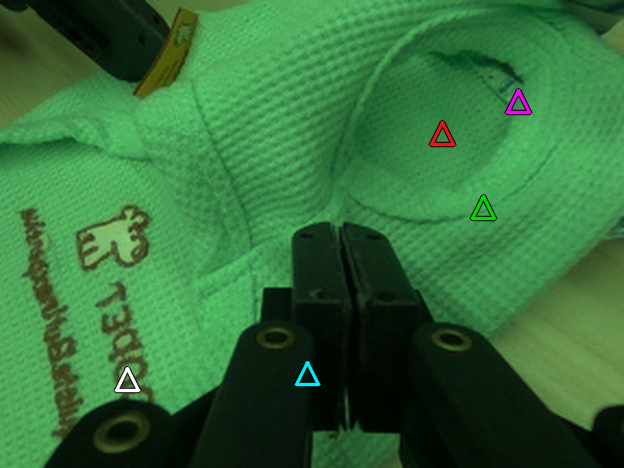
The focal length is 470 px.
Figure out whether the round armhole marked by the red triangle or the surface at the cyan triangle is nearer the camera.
The surface at the cyan triangle is the nearer one.

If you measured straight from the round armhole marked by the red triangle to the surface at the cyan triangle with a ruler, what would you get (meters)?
About 0.094 metres.

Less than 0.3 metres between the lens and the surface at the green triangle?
Yes

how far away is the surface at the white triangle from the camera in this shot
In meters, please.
It's roughly 0.099 metres from the lens.

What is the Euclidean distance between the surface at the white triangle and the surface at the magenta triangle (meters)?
Around 0.121 metres, point to point.

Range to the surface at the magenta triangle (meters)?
Approximately 0.131 metres.

